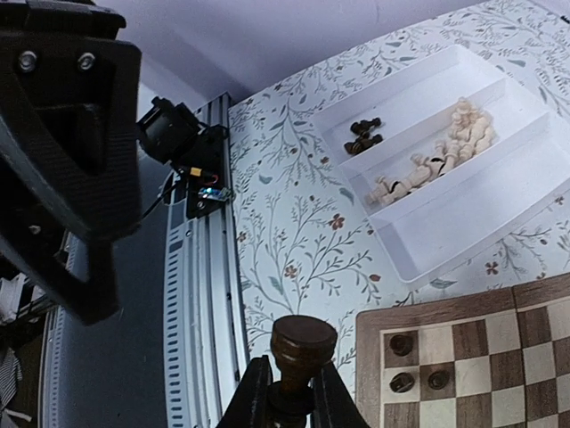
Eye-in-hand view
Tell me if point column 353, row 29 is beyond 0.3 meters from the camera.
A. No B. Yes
B
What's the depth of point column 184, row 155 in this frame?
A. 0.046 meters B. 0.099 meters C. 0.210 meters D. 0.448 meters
D
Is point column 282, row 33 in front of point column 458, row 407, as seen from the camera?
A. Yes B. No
B
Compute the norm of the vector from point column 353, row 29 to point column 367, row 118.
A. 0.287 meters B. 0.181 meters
A
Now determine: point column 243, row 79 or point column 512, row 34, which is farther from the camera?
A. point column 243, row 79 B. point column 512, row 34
A
